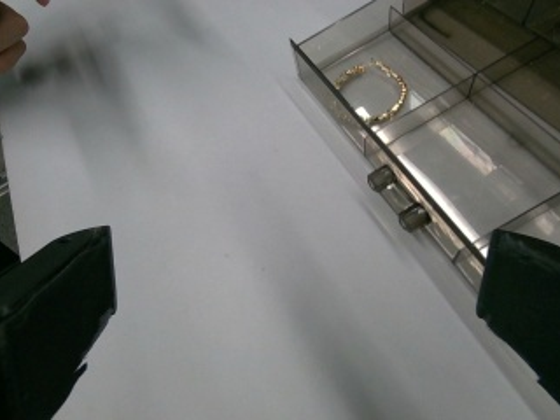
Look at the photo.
Report the point-to-point distance between pixel (x=504, y=63) and pixel (x=249, y=53). Give it in m. Reply in plain English.
About 0.160 meters apart.

Next: depth of pixel (x=249, y=53) minus depth of pixel (x=513, y=268). Give it in m. Reply in plain English.
About 0.193 meters.

In this picture, how far from the camera is pixel (x=69, y=228)? Give it in m. Reply in plain English.
It's roughly 0.235 meters from the lens.

Which sits closer to the camera, pixel (x=340, y=305) or pixel (x=508, y=237), in this frame? Reply in plain English.
Pixel (x=508, y=237), I think.

Along the viewing direction, how far away is pixel (x=504, y=63)? Give it in m. Reply in plain English.
The camera is 0.219 meters from pixel (x=504, y=63).

Pixel (x=525, y=224) is how far from the camera? Give it in m. Reply in plain English.
Somewhere near 0.182 meters.

How far apart, point to point, are pixel (x=340, y=305) and pixel (x=69, y=228)? Give it in m. Reply in plain English.
That's roughly 0.175 meters.

Roughly how far is pixel (x=508, y=237) from pixel (x=525, y=224) in the actual scene? Give it in m. Reply in plain English.
About 0.120 meters, straight-line.

